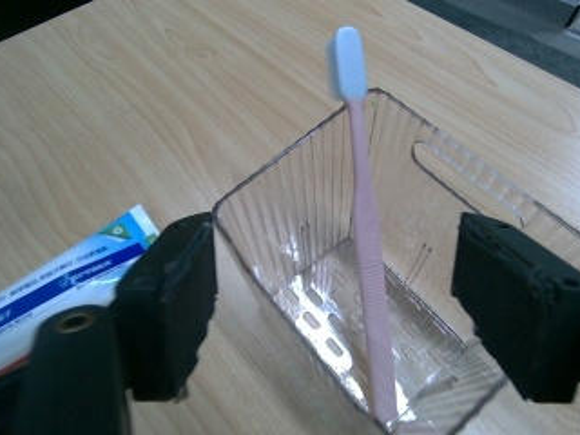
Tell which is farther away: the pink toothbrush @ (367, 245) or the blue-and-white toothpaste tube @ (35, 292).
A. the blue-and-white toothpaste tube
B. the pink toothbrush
A
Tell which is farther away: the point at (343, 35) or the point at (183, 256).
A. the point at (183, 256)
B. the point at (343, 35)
B
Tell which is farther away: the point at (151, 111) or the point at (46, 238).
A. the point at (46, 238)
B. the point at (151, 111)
B
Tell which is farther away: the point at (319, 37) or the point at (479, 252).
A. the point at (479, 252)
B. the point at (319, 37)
B
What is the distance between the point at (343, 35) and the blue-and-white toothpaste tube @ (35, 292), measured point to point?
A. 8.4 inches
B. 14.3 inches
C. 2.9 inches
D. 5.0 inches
A
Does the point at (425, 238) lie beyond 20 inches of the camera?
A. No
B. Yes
A
